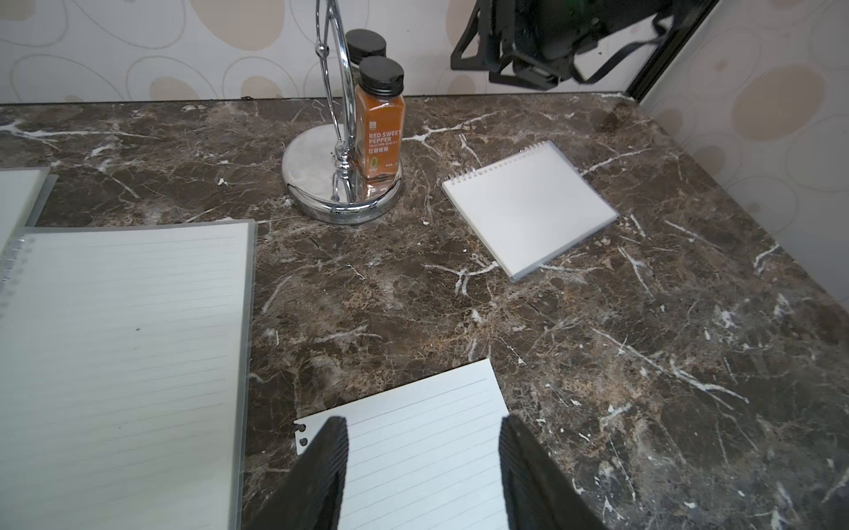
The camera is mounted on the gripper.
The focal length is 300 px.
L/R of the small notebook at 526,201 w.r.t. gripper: right
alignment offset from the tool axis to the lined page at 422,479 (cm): 0.1 to the right, then 15.5 down
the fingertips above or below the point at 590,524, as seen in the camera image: above
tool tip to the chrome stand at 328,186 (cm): 29.2
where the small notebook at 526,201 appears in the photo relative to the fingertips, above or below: above
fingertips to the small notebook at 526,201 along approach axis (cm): 33.3
